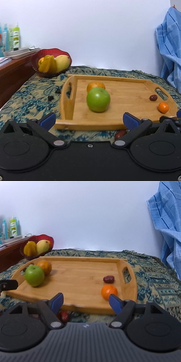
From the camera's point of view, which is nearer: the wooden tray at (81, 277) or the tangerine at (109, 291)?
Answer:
tangerine
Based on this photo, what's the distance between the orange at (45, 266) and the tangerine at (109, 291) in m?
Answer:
0.207
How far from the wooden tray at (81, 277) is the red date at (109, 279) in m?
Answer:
0.088
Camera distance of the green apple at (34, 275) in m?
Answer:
0.248
